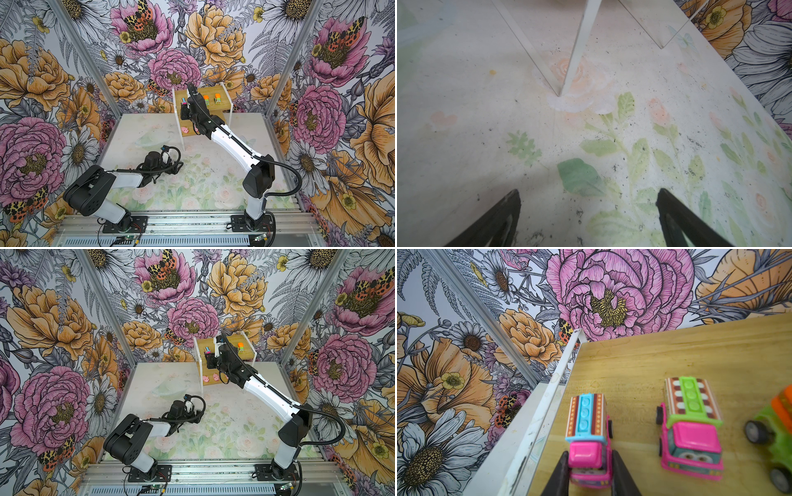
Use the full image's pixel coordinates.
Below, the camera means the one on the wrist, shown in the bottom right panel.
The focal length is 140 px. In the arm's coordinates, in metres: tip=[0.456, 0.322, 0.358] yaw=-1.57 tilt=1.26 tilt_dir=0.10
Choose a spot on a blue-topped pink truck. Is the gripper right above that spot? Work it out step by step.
Blue-topped pink truck: pixel (585, 420)
Going straight down, the gripper lands at: (588, 458)
Gap right in the image ≈ 0.004 m
Gap up in the image ≈ 0.014 m
Image right, in the arm's axes = (cos(yaw), sin(yaw)) = (cos(-1.57), sin(-1.57)) = (0.001, -1.000)
Image up, in the arm's axes = (-sin(yaw), cos(yaw)) = (1.000, 0.001)
Move = gap right × image right + gap up × image up = 0.004 × (0.001, -1.000) + 0.014 × (1.000, 0.001) = (0.014, -0.004) m
New position = tip + move = (0.456, 0.322) + (0.014, -0.004) = (0.470, 0.318) m
Length of the move = √(0.014² + (-0.004)²) = 0.015 m
Lined up (within 0.02 m)? 0.015 < 0.02, so yes
